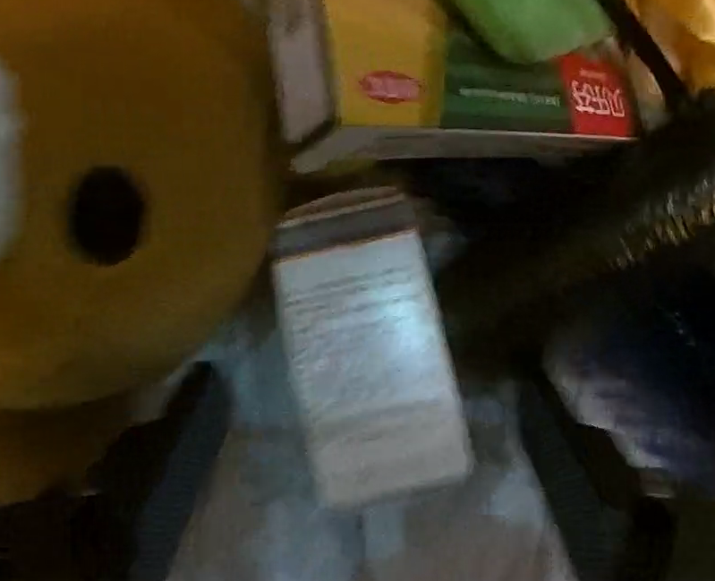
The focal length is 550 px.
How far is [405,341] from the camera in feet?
0.303

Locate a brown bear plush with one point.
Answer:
(45, 200)

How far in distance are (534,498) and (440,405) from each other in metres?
0.043

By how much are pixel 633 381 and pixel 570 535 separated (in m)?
0.050

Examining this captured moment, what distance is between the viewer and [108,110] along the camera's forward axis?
6.8cm

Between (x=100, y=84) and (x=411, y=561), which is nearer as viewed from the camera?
(x=100, y=84)

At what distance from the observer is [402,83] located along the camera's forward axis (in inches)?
2.71

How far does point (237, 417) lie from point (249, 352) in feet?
0.049

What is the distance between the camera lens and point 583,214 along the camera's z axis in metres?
0.088

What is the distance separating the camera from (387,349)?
0.302 feet

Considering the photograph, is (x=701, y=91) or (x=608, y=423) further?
(x=608, y=423)

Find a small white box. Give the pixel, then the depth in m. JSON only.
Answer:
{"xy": [368, 343], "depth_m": 0.092}

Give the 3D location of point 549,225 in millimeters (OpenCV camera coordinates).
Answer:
(34, -11, 91)

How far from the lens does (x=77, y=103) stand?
2.56 inches

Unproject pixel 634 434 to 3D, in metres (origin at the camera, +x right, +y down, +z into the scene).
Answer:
(0.065, 0.036, 0.116)

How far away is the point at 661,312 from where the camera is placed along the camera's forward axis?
12.2 cm

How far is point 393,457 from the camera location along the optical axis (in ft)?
0.298

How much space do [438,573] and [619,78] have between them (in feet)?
0.354
